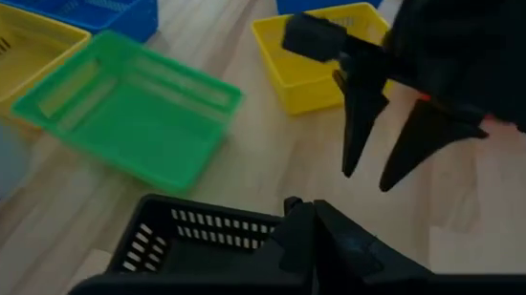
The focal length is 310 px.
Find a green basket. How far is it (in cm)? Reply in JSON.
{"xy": [129, 106], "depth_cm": 34.5}
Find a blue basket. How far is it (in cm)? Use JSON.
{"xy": [104, 3], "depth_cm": 43.9}
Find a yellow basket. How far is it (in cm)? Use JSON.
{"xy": [30, 42], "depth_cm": 37.2}
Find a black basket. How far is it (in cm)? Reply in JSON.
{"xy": [185, 236], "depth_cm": 25.5}
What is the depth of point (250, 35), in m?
0.435
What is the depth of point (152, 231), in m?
0.235
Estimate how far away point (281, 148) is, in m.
0.328
